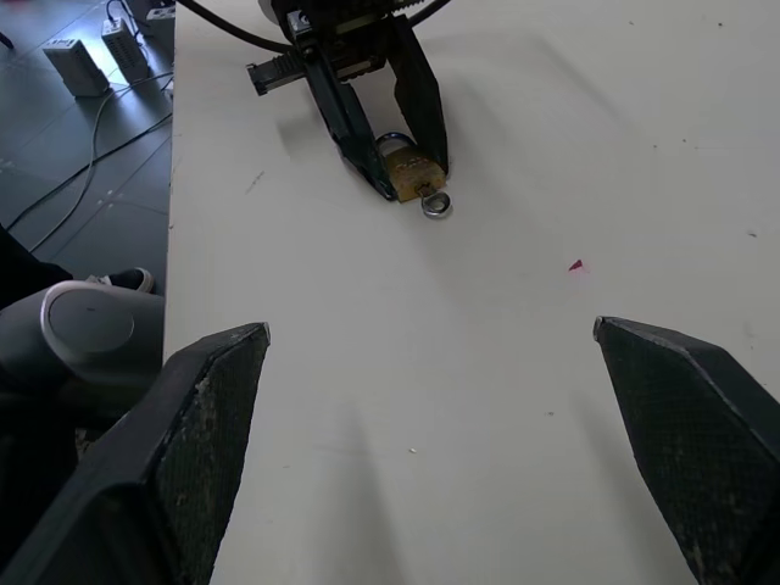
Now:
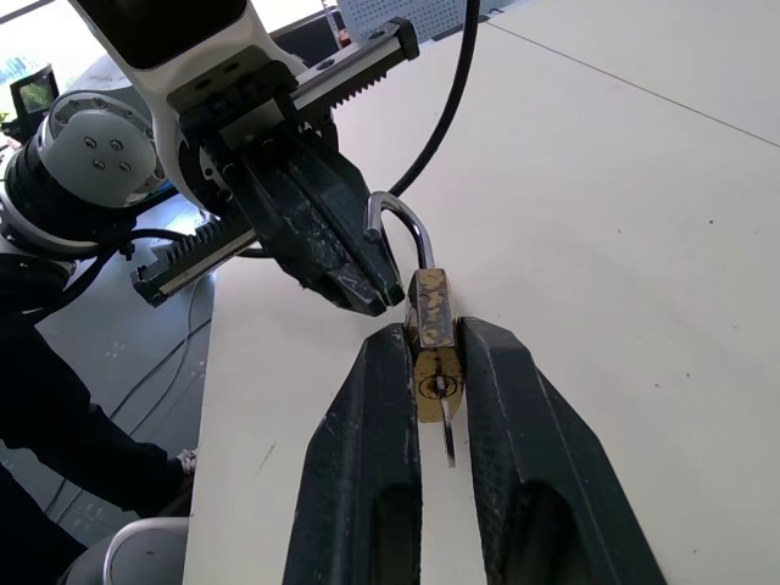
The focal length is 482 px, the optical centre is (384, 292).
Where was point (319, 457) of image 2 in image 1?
on the gripper
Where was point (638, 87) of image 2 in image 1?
out of view
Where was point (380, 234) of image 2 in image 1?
moved
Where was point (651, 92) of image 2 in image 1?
out of view
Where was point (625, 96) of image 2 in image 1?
out of view
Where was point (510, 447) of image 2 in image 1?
on the gripper
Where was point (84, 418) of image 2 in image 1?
out of view
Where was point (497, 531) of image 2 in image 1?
on the gripper
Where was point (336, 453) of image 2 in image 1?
on the gripper
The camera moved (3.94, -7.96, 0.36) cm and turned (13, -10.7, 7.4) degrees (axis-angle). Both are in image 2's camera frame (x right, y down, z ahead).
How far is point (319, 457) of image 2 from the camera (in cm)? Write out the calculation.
In image 1: it moves with the camera, so can't triangulate
Depth by eye ≈ 6.5 cm
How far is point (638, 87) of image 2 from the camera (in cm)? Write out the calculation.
In image 1: out of view, so can't triangulate
Depth by eye ≈ 40.8 cm
